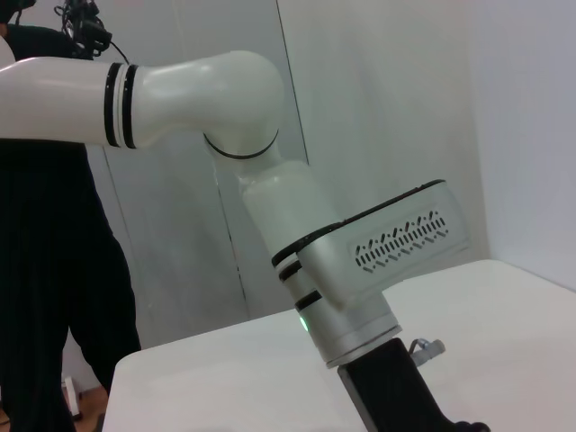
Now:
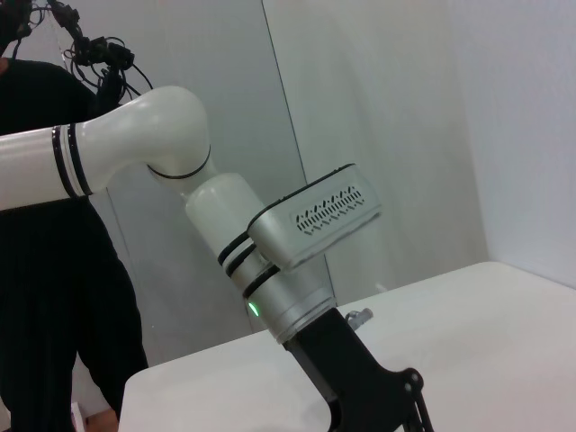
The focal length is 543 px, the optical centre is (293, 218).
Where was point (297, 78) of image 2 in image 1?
[303, 61]
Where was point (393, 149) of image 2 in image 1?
[398, 139]
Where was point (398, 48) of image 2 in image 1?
[408, 35]
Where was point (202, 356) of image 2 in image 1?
[194, 342]
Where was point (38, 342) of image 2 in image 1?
[31, 317]
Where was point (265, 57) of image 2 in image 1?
[271, 38]
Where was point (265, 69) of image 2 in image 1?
[271, 51]
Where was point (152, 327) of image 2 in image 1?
[147, 306]
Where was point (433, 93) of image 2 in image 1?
[441, 83]
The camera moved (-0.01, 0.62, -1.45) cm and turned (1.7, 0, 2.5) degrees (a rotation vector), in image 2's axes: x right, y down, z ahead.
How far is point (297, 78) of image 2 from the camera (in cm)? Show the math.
Same point in image 1: (303, 61)
Lens distortion: small
Corrected for the turn = (303, 61) rotated by (-1.7, 0, -2.5) degrees = (296, 78)
Parallax in x = 296 - 297 = -1 px, too small to triangulate
Depth ~ 176.8 cm
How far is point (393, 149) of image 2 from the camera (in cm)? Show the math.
Same point in image 1: (398, 139)
Lens distortion: small
Corrected for the turn = (398, 139) rotated by (-1.7, 0, -2.5) degrees = (394, 151)
Parallax in y = 151 - 149 = 2 px, too small to triangulate
Depth ~ 128.9 cm
